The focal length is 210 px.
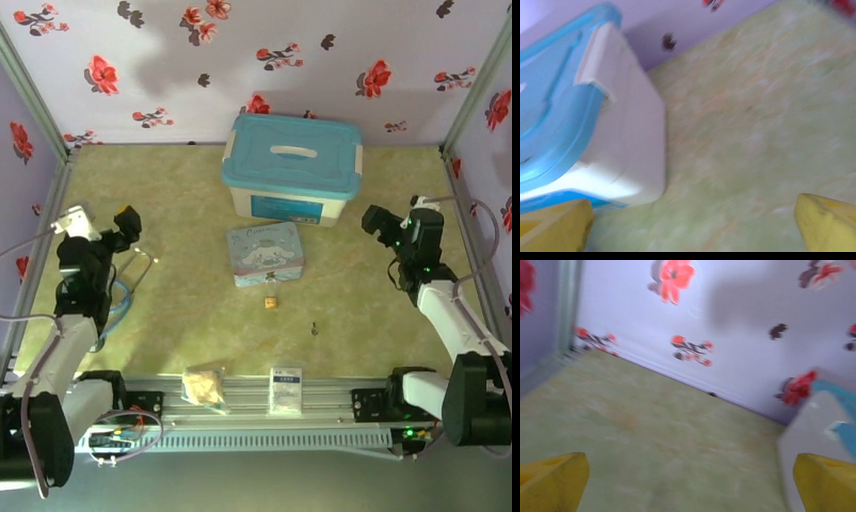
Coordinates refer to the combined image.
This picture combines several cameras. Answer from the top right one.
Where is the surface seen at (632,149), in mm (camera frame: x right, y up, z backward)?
(-63, -25, -225)

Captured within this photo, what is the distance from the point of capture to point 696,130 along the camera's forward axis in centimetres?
32.4

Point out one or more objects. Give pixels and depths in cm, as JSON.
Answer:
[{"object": "box", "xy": [625, 142], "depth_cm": 21.4}]

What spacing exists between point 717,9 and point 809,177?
36.9 cm

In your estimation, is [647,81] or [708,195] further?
[647,81]

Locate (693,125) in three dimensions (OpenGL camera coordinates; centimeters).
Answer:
(0.7, 0.2, -33.1)

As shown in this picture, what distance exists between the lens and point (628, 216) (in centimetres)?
29.2

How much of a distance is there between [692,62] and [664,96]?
0.094 m

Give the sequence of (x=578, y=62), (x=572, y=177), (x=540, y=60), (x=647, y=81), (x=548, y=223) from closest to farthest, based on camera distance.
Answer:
(x=548, y=223) < (x=572, y=177) < (x=578, y=62) < (x=540, y=60) < (x=647, y=81)

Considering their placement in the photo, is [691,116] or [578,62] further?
[691,116]

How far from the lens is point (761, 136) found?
0.895 feet

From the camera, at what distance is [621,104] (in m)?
0.222

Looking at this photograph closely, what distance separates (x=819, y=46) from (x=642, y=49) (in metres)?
0.339

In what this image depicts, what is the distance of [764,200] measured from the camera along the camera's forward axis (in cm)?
23.1

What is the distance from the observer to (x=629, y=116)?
235mm

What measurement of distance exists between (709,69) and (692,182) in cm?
21.7

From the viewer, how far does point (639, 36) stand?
0.431 meters

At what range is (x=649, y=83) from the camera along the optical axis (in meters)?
0.320
